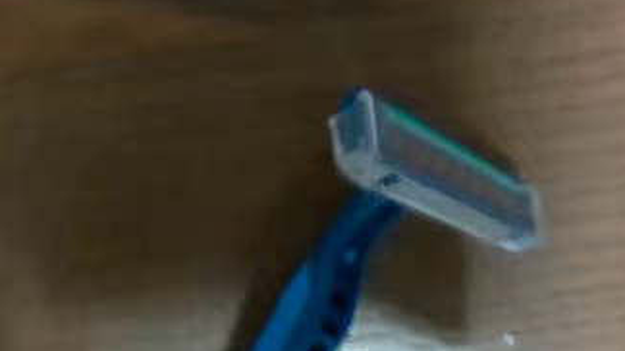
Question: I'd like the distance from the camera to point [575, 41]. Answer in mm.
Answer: 108 mm

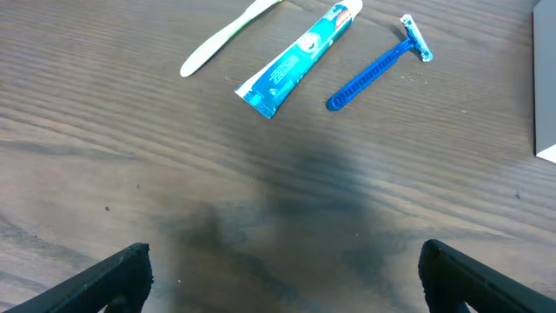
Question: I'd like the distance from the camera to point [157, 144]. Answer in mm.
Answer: 192 mm

